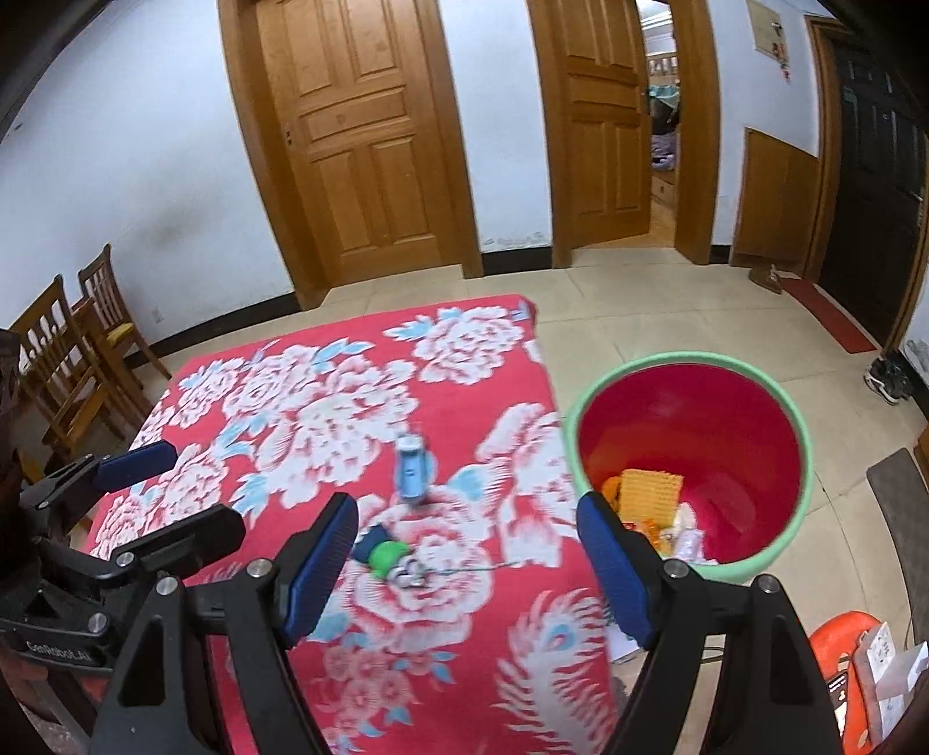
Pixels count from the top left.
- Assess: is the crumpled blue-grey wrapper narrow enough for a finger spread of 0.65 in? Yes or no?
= No.
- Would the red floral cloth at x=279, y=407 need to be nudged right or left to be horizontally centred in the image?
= right
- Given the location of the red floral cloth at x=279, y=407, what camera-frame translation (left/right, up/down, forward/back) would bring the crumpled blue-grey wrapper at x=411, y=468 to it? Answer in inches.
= 6.1 left / 1.7 up / 3.1 forward
